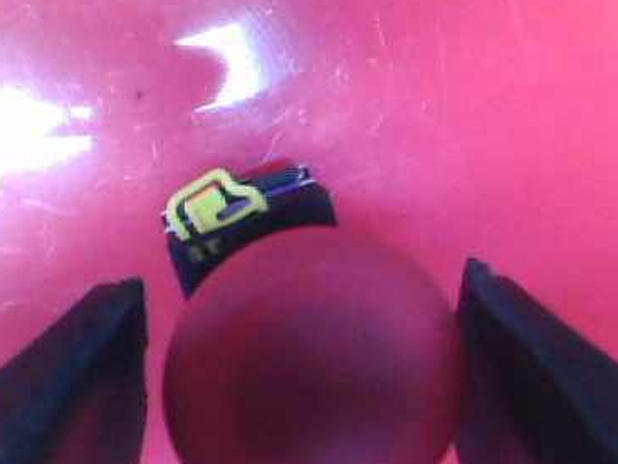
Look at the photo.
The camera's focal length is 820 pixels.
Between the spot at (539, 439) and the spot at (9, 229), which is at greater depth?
spot at (9, 229)

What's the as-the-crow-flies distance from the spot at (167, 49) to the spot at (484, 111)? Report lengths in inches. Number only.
2.7

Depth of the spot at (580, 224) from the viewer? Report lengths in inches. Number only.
7.4

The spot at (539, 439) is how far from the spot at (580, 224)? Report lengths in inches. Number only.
4.1

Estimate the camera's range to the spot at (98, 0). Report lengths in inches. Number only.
6.3

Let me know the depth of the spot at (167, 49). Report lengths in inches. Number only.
6.5

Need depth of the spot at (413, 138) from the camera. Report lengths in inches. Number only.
7.0

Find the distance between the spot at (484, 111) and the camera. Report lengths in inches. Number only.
7.0

